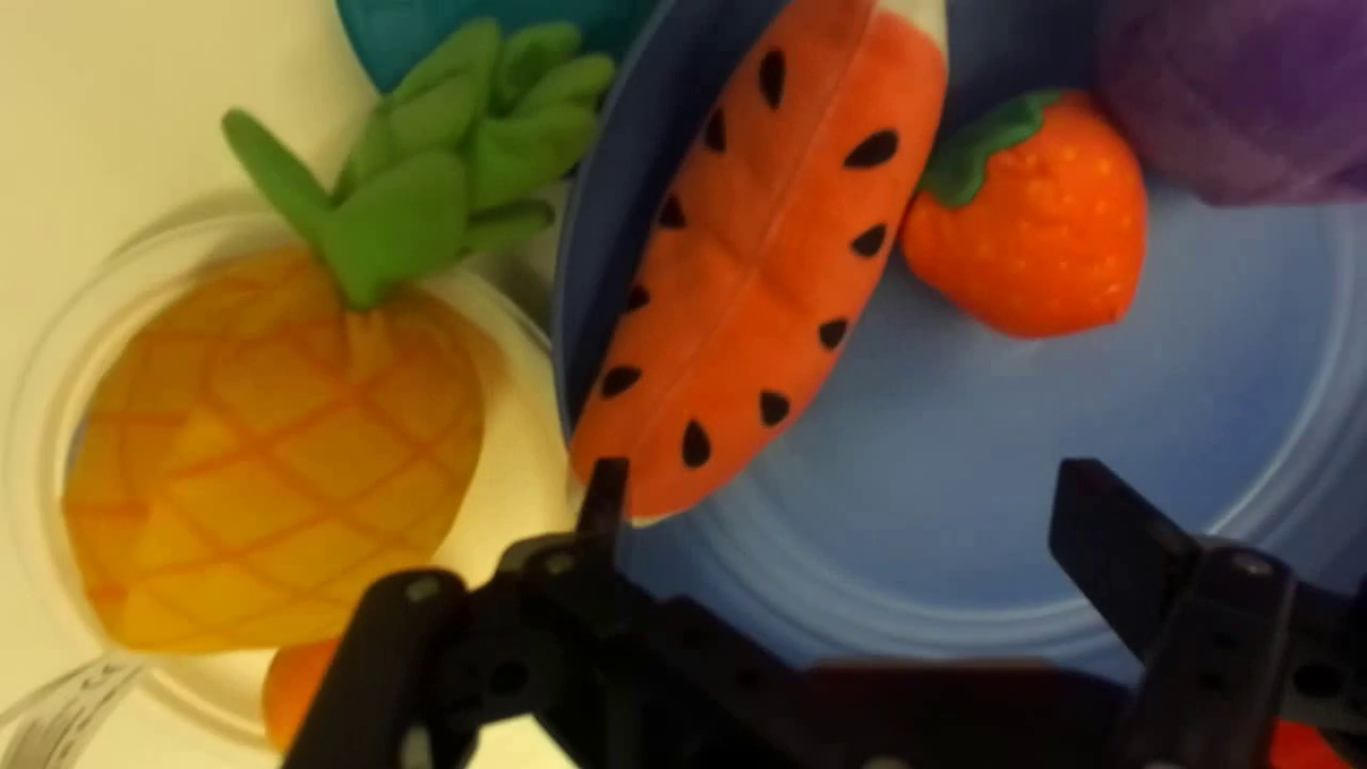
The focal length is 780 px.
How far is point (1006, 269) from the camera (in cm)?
17.7
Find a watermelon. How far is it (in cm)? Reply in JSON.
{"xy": [769, 246], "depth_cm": 17.0}
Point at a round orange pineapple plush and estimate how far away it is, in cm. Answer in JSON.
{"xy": [289, 459], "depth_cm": 15.5}
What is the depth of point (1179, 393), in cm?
22.9
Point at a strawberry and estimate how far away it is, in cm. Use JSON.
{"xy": [1032, 224], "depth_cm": 17.1}
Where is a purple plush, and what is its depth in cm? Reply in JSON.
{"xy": [1228, 97], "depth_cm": 15.6}
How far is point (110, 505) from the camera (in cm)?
15.5
